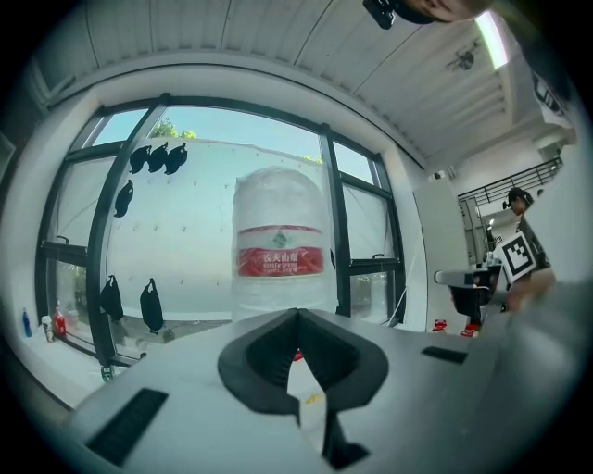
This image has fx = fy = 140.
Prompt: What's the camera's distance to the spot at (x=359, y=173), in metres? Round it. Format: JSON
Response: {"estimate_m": 1.49}

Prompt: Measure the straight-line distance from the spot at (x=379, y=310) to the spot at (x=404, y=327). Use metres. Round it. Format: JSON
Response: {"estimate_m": 0.37}

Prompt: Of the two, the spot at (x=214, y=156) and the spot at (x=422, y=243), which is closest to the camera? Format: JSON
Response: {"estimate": "spot at (x=214, y=156)"}

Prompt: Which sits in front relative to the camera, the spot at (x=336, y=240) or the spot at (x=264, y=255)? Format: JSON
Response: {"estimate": "spot at (x=264, y=255)"}

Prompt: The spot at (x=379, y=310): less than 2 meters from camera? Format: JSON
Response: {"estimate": true}

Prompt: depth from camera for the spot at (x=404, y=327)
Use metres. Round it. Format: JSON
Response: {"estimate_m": 1.13}

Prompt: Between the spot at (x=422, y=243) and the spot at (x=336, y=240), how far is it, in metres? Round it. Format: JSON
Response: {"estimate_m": 1.01}

